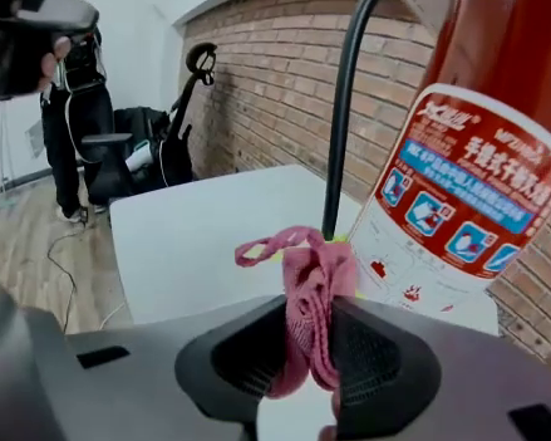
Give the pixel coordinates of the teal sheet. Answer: No teal sheet in this image
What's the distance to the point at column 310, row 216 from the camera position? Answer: 47 cm
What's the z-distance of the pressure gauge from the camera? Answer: Can't see any pressure gauge
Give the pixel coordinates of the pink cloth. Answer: column 313, row 272
